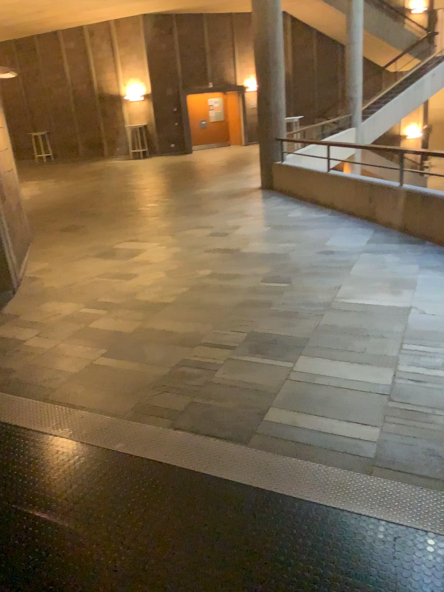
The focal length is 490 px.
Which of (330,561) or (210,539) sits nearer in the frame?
(330,561)

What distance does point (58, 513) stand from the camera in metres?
2.06

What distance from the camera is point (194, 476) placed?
2.25 meters

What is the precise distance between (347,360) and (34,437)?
1.91 metres

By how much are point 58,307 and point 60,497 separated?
257 centimetres

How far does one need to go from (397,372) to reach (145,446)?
1555 millimetres

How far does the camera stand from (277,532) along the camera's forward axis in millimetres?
1903

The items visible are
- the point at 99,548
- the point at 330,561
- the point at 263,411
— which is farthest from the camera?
the point at 263,411

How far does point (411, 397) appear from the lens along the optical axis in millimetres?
2705

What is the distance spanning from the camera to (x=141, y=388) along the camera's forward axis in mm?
3047

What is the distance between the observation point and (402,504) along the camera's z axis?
2.00 metres

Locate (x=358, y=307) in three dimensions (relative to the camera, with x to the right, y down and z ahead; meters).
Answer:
(1.09, 0.14, 3.90)

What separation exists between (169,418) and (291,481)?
0.82 m

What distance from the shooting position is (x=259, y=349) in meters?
3.41

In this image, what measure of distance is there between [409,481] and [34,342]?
9.43 ft

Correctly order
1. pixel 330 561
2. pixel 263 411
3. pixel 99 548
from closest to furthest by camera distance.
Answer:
pixel 330 561 → pixel 99 548 → pixel 263 411

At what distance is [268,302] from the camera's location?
4172mm

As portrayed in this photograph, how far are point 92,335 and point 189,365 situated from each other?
99cm

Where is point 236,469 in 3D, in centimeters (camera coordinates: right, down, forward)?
(7, 84, 228)

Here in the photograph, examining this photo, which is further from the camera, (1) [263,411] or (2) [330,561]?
(1) [263,411]

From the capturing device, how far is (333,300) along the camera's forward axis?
4.08 meters

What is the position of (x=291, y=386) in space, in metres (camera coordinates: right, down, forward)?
(0.42, 0.58, 2.94)
